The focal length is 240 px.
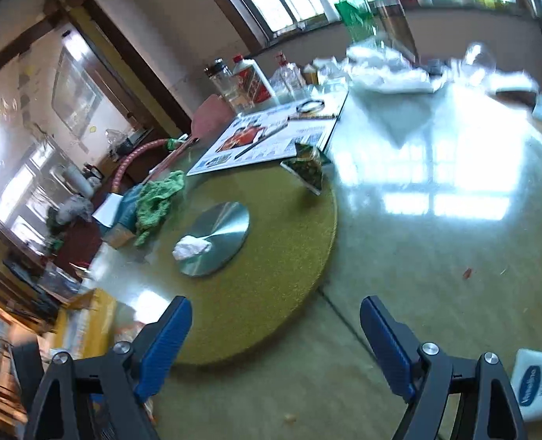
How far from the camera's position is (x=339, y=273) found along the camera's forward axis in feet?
0.69

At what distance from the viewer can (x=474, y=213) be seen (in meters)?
0.17

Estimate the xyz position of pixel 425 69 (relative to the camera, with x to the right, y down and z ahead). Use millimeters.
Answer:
(293, -298, 325)

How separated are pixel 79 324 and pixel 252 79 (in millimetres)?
727

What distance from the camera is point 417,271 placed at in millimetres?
174

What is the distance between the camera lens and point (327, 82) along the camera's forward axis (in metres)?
0.52

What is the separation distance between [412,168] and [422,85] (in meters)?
0.18

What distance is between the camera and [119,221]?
0.43 metres

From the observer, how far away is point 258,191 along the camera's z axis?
0.34 metres

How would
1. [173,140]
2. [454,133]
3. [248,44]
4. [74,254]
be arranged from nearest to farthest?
1. [454,133]
2. [173,140]
3. [74,254]
4. [248,44]

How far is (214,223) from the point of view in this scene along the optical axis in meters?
0.33

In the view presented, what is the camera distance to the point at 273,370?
183 mm

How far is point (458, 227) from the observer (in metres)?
0.17

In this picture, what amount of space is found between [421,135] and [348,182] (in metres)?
0.13

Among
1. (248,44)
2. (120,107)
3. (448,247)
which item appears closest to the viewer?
(448,247)

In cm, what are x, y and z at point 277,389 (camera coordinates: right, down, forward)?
(0.5, 14.5, 16.9)

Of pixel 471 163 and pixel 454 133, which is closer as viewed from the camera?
pixel 471 163

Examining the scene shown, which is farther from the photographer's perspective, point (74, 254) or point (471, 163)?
point (74, 254)

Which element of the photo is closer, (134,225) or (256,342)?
(256,342)

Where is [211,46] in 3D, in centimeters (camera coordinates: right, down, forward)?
(-41.4, -121.6, 132.6)

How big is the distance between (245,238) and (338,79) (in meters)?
0.48

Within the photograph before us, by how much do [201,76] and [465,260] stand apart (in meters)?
1.94

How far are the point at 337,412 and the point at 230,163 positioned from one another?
40.7 centimetres
